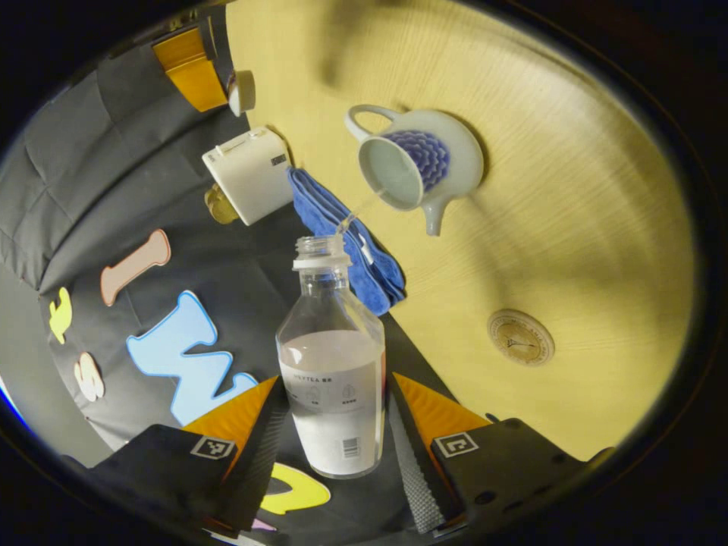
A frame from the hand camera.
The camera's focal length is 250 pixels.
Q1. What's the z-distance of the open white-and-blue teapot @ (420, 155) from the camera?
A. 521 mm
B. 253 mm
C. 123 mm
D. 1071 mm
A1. C. 123 mm

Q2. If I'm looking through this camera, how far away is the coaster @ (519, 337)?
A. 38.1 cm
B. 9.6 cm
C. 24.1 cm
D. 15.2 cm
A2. C. 24.1 cm

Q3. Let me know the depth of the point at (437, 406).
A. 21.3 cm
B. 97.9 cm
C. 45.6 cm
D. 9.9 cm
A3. D. 9.9 cm

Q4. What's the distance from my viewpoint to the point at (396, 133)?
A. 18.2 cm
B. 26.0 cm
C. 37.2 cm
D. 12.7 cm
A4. D. 12.7 cm

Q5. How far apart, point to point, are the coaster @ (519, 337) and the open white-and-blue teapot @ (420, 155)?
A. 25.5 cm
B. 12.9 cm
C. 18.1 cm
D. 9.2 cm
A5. A. 25.5 cm

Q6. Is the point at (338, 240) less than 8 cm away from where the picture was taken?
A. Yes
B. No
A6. B. No

